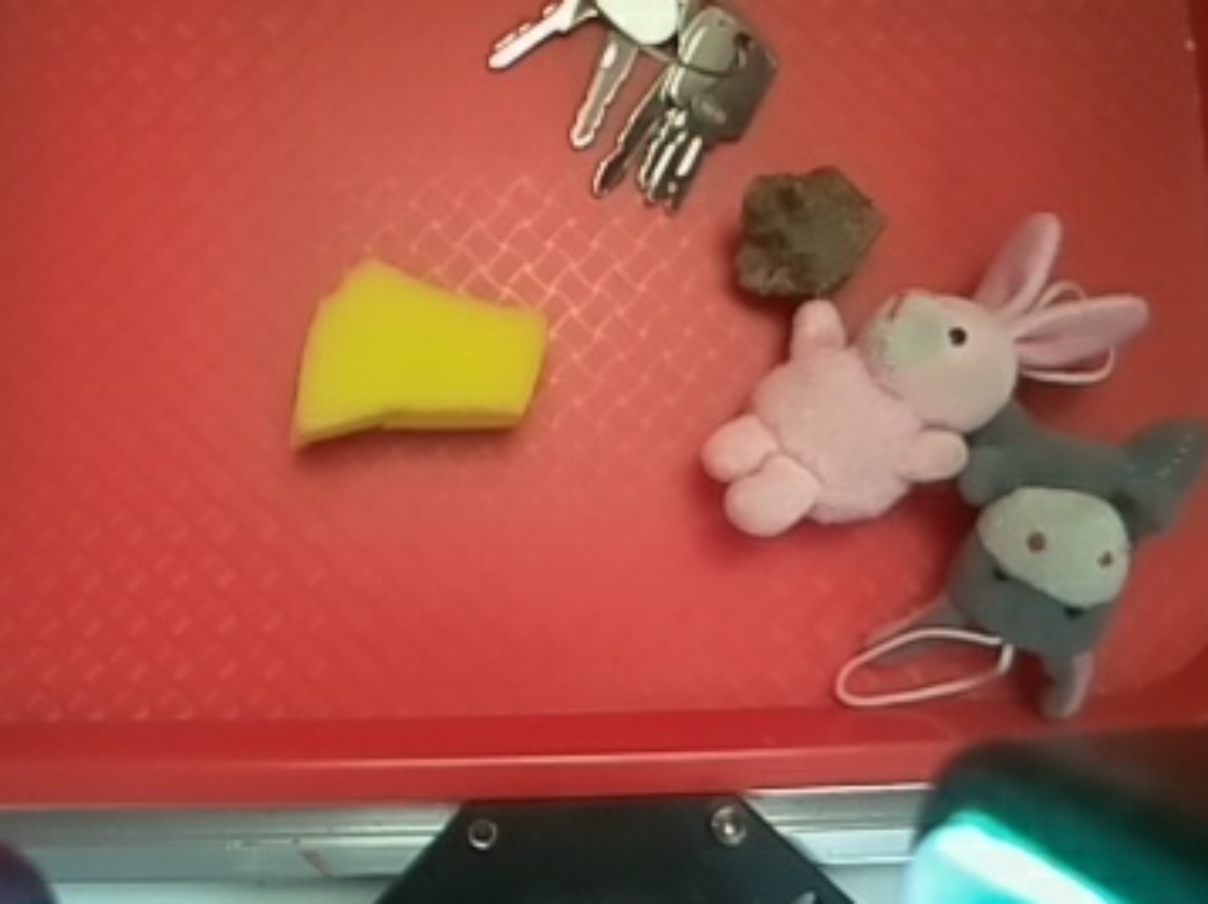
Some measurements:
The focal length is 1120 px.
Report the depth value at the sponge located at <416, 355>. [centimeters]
about 26.6 cm
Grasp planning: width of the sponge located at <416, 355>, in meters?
about 0.036 m
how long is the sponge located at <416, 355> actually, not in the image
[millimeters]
about 57 mm
